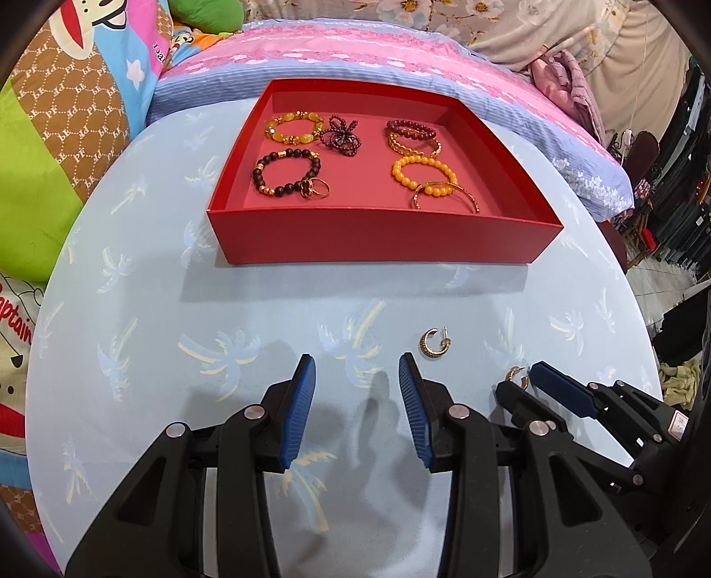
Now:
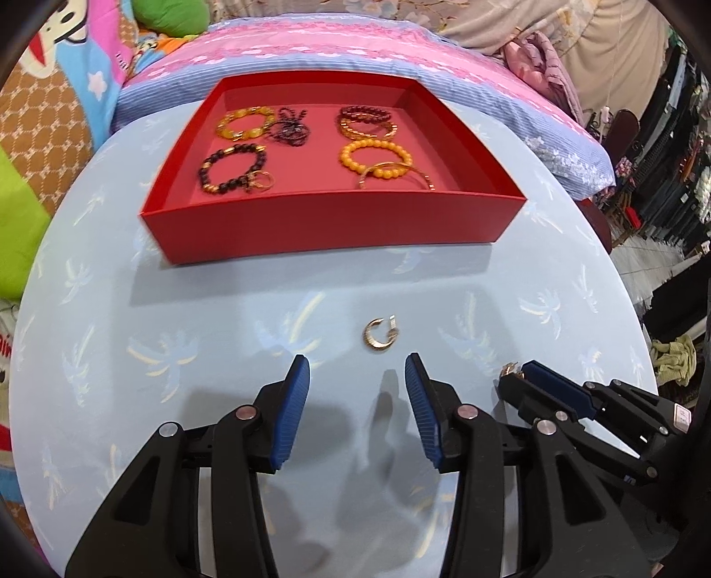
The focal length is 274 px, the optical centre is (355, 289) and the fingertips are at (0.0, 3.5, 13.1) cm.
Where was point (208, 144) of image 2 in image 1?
[259, 145]
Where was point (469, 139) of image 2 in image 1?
[510, 163]
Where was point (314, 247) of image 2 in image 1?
[375, 258]
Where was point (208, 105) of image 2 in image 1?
[260, 106]
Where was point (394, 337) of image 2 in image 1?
[447, 346]
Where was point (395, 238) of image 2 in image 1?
[445, 255]
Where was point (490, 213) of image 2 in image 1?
[530, 238]
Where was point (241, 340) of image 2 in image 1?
[304, 343]
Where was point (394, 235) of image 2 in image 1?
[445, 253]
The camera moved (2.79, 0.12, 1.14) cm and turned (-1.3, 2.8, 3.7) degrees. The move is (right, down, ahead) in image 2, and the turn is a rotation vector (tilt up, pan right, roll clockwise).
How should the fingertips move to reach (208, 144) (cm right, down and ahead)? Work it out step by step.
Match in image 1: (259, 145)
Lens distortion: too large to triangulate
Depth ≈ 20.9 cm
Right of the camera ≈ -14.2 cm
Down from the camera ≈ -13.9 cm
From the fingertips = (right, down, depth) − fingertips = (-14.2, -13.9, 20.9) − (0.0, 3.5, 13.1) = (-14.2, -17.4, 7.8) cm
Is that point where the fingertips would close? no
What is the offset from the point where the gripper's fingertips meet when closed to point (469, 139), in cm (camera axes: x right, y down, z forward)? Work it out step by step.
Match in image 1: (510, 163)
Lens distortion: too large to triangulate
Depth ≈ 20.0 cm
Right of the camera ≈ 10.1 cm
Down from the camera ≈ -13.2 cm
From the fingertips = (right, down, depth) − fingertips = (10.1, -13.2, 20.0) − (0.0, 3.5, 13.1) = (10.1, -16.7, 6.9) cm
Is that point where the fingertips would close? no
